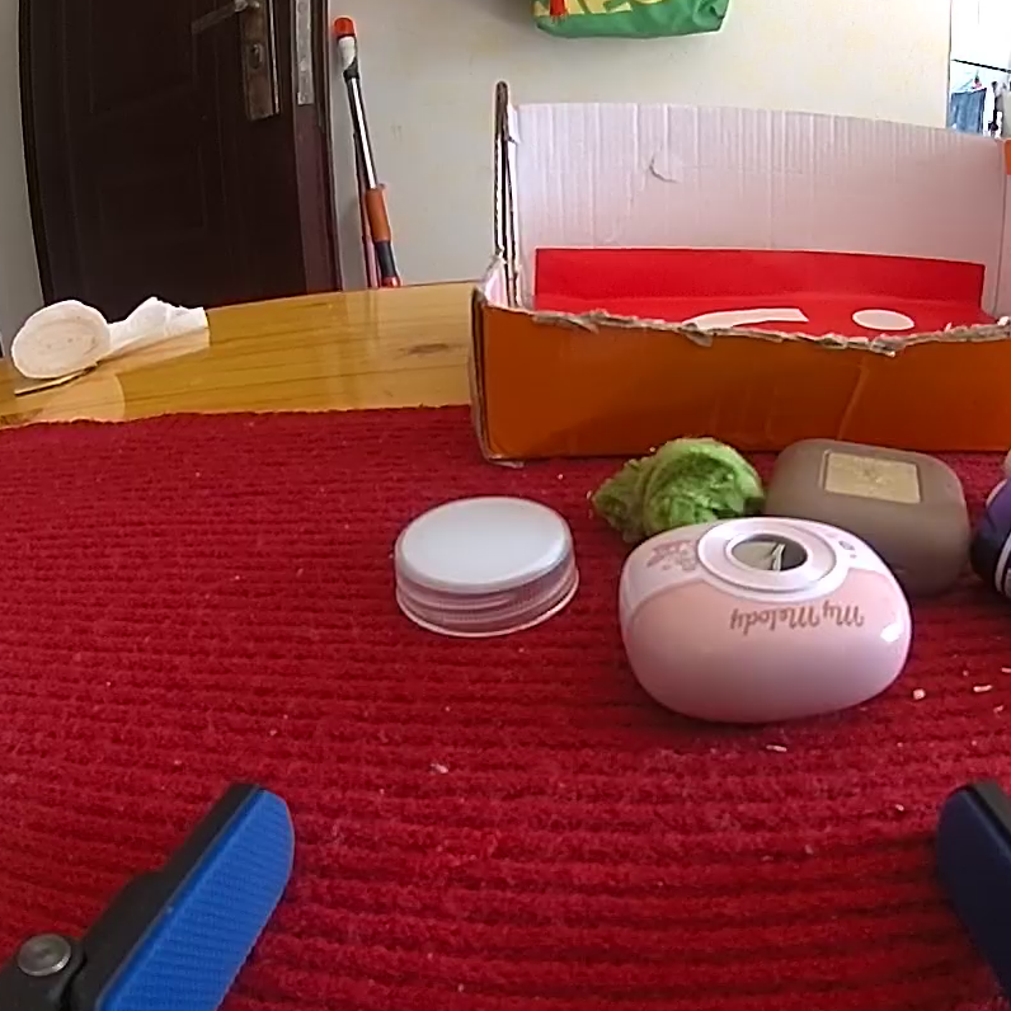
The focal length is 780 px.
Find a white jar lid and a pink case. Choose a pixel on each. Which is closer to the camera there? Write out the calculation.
White jar lid: at (485, 564), depth ≈ 15.5 cm
Pink case: at (765, 621), depth ≈ 12.0 cm
Comparison: 12.0 < 15.5
Answer: pink case
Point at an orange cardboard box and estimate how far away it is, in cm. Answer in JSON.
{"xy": [816, 393], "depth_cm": 20.3}
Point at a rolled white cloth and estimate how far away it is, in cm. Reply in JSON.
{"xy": [85, 335], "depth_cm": 35.4}
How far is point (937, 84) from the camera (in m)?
1.184
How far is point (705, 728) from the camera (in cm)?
13.0
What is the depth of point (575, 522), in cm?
19.2
